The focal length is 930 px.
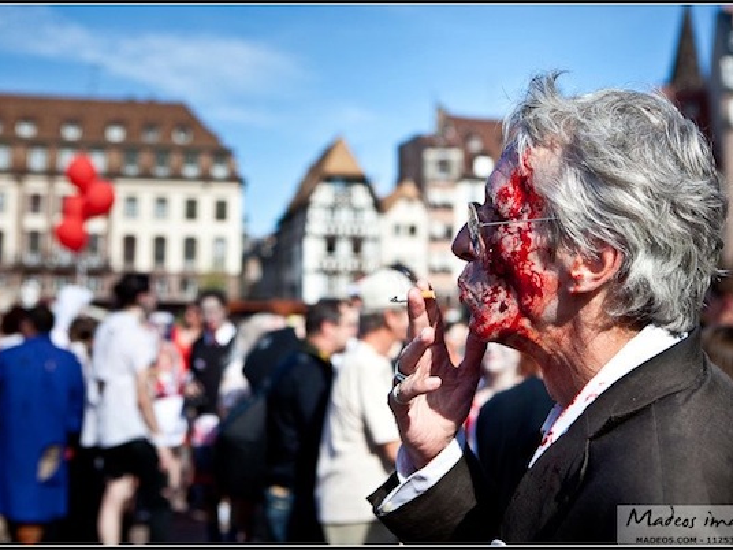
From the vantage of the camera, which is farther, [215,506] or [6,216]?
[6,216]

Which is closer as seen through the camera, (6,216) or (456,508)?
(456,508)

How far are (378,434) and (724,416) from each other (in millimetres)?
2703

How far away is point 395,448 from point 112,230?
205 feet

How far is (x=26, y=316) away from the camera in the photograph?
633 centimetres

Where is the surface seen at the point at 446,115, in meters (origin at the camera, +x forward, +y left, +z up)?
(64.35, -5.56, 11.08)

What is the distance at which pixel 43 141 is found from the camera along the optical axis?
6178 centimetres

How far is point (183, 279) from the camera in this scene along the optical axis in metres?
65.5

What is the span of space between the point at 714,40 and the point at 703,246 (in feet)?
233

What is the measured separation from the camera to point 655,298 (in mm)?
1592

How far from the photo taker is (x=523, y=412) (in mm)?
2409

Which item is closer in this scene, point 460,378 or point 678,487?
point 678,487

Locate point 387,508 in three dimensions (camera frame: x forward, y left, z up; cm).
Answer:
(196, -4, -49)

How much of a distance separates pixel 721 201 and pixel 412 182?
60336 mm

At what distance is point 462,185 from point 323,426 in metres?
57.4

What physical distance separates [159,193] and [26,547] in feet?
212

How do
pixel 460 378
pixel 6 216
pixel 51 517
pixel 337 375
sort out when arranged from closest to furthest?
pixel 460 378 < pixel 337 375 < pixel 51 517 < pixel 6 216

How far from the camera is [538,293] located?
1678mm

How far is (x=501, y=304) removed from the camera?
1709 millimetres

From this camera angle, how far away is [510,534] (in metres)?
1.56

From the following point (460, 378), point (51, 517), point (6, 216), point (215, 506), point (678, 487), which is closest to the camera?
point (678, 487)

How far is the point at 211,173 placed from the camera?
65561 mm

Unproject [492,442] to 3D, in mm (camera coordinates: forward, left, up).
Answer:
(2463, -336, -446)
